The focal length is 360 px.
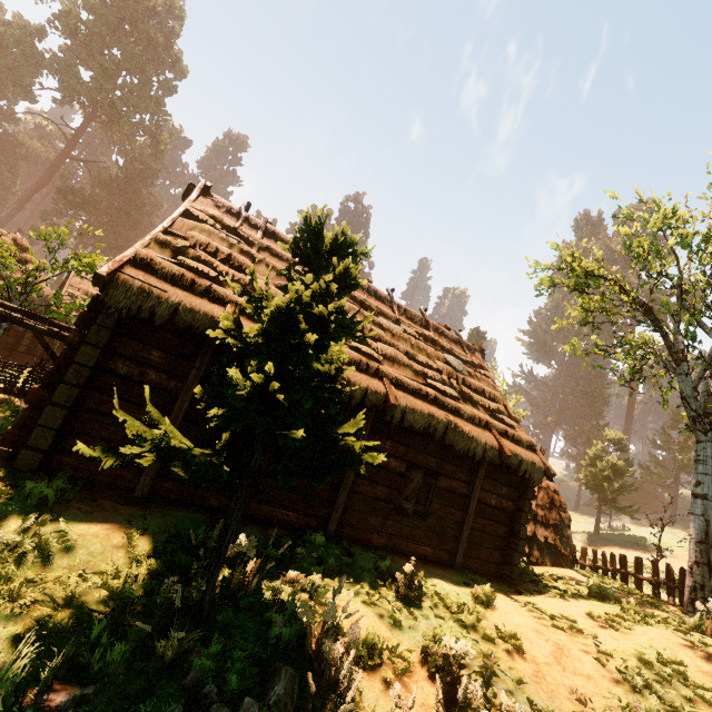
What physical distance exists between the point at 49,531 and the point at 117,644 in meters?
2.15

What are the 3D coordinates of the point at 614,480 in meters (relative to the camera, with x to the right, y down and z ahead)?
(26.61, 12.76, 36.62)

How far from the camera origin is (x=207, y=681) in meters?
4.02

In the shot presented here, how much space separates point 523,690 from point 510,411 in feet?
25.6

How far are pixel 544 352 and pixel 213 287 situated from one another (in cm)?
8394

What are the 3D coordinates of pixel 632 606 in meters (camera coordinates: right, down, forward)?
(6.59, 5.98, 8.49)

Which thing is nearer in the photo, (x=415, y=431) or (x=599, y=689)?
(x=599, y=689)

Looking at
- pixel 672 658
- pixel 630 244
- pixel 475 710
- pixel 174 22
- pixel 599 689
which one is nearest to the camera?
pixel 475 710

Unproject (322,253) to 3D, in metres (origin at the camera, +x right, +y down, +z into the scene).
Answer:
(-0.58, -1.77, 6.13)

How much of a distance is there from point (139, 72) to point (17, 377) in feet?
192

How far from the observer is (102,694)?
3641 mm

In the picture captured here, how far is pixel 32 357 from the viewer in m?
19.4

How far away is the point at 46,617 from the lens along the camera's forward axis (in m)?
3.90

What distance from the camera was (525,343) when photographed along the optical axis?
78.8 m

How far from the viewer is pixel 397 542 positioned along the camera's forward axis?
892 centimetres

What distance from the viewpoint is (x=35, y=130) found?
6569 centimetres

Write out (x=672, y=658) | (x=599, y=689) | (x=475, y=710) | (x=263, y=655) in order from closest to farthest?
(x=475, y=710)
(x=263, y=655)
(x=599, y=689)
(x=672, y=658)

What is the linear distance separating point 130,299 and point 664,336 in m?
16.8

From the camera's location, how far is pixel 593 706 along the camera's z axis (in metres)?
5.54

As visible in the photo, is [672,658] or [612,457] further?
[612,457]

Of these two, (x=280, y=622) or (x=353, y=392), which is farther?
(x=353, y=392)

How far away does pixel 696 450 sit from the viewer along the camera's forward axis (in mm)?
12148

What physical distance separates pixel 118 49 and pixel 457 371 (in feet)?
208
